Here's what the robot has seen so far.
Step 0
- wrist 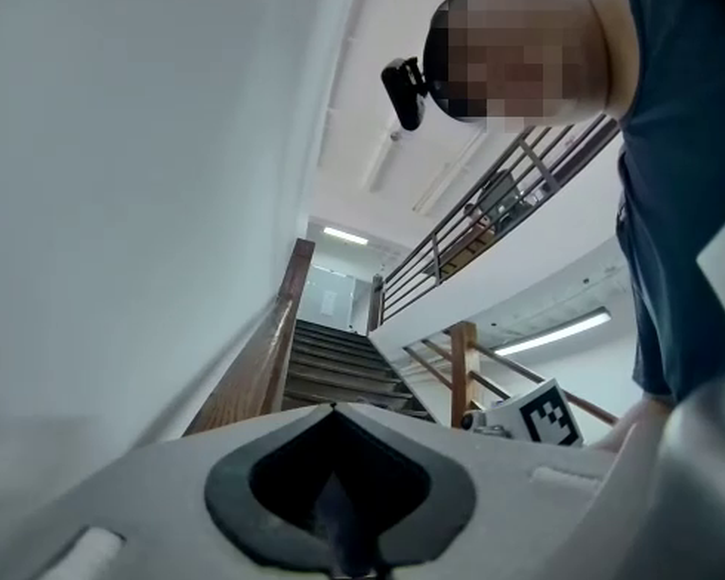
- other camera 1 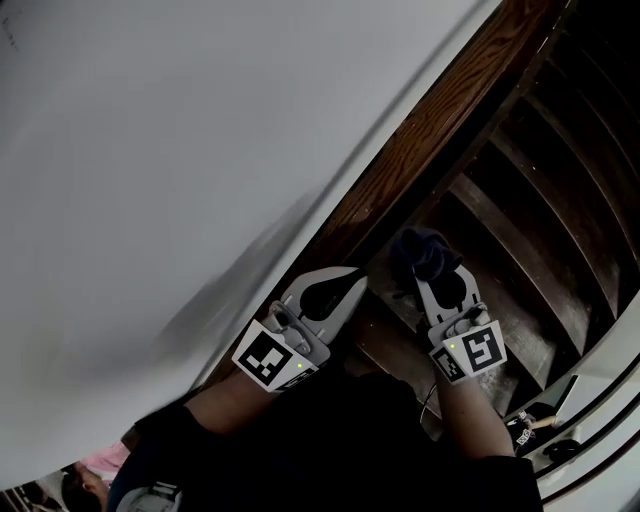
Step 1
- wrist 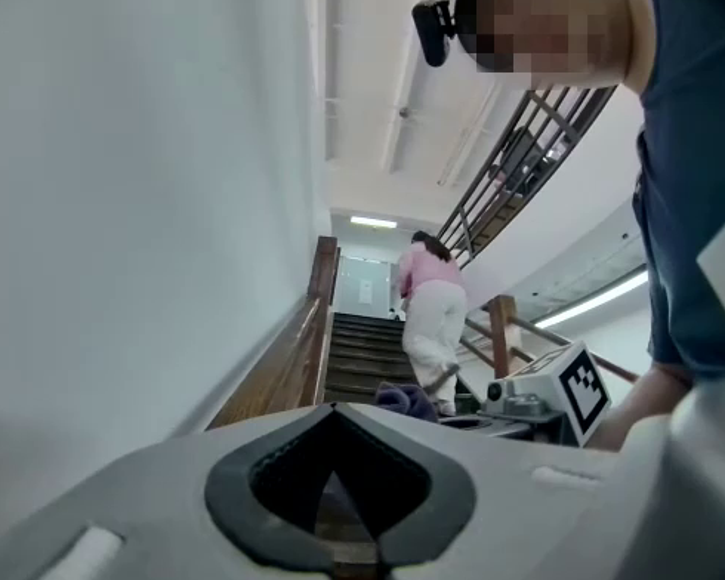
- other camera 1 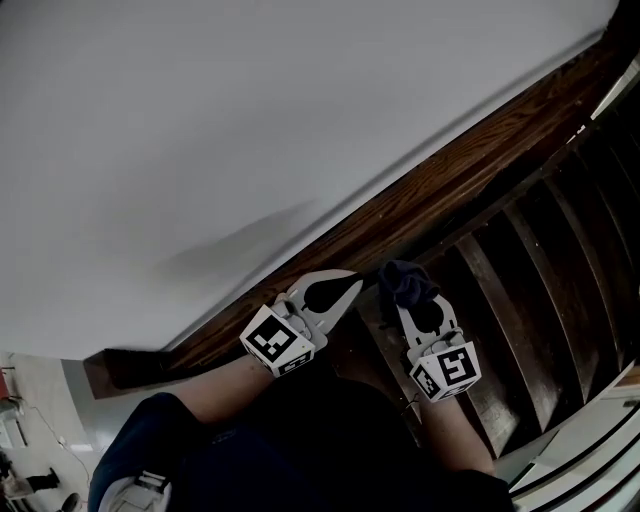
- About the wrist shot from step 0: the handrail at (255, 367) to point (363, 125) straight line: 4.45 m
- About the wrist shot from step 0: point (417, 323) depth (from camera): 2.26 m
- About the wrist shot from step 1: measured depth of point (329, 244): 1.50 m
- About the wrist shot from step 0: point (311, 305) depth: 4.82 m
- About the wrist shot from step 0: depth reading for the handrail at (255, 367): 0.35 m
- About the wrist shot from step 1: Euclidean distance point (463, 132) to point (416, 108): 0.96 m
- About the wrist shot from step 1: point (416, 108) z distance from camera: 3.24 m
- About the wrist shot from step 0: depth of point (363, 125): 3.52 m
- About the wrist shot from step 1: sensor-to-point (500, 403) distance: 0.18 m
